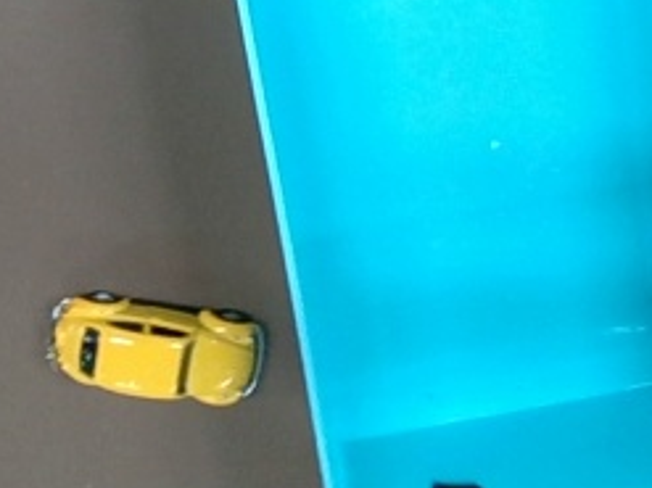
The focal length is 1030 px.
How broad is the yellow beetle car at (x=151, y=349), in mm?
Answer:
47
